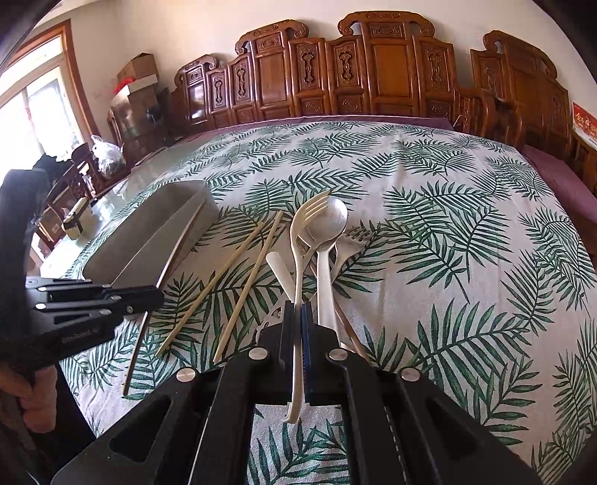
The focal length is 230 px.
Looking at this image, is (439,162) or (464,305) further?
(439,162)

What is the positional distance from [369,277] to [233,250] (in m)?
0.152

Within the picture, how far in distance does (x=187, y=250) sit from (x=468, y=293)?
1.031 feet

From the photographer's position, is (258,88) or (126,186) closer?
(126,186)

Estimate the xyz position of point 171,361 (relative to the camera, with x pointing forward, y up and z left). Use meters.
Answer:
(0.164, -0.106, 0.115)

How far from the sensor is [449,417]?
41 mm

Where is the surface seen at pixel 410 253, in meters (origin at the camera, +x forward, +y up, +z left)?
(0.208, -0.010, -0.110)

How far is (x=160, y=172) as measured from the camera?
0.611 metres

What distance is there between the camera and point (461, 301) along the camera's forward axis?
158 mm

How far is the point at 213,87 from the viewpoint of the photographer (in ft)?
4.415

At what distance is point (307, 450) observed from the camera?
102 millimetres

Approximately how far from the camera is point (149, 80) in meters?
1.327

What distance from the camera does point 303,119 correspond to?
3.715 feet

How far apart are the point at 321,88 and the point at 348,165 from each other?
1038mm

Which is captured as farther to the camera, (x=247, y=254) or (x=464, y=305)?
(x=247, y=254)

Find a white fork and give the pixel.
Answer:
[297, 261]

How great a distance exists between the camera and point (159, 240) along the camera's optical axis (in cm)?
22.8

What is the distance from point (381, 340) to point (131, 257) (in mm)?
355
